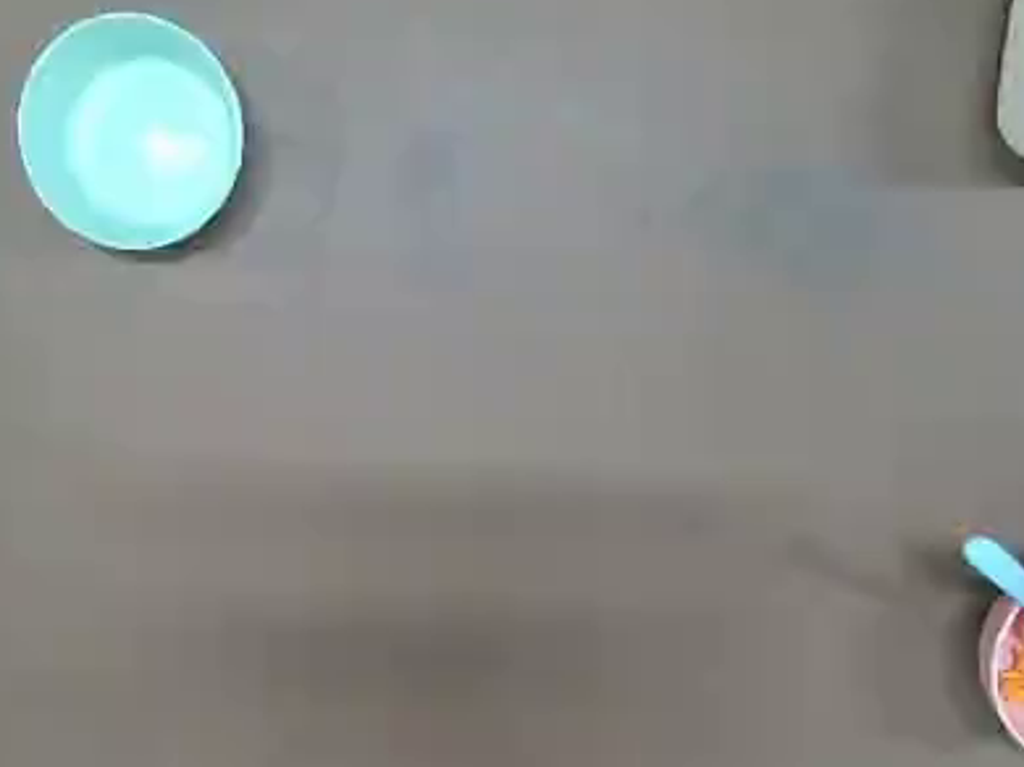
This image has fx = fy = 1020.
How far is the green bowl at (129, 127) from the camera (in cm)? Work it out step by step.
Real size ≈ 12.2 cm
Edge pixels: (131, 14), (131, 250)
Size in the image = 250 - 14 = 236 px
Distance from the camera = focal length · real size / size in the image = 1020 · 12.2 / 236 = 52.7 cm
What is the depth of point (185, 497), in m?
0.621
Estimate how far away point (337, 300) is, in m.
0.594
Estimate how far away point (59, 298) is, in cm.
59.5
